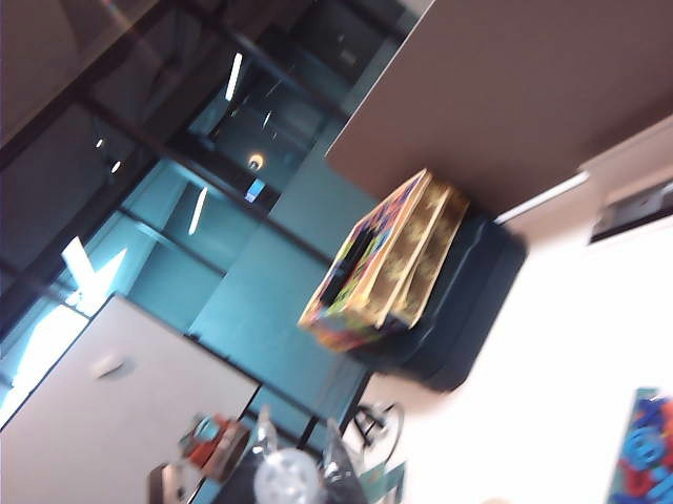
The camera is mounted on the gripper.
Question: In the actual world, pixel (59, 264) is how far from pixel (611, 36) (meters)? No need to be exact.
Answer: ~3.55 m

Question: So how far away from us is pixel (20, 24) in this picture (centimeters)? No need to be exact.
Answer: Approximately 229 cm.

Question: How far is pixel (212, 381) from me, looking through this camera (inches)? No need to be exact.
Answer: It's about 91 in away.

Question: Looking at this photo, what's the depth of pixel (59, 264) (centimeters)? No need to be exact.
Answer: Depth: 327 cm.

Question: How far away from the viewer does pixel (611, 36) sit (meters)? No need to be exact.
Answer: Maybe 0.52 m.

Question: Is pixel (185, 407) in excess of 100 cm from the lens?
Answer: yes

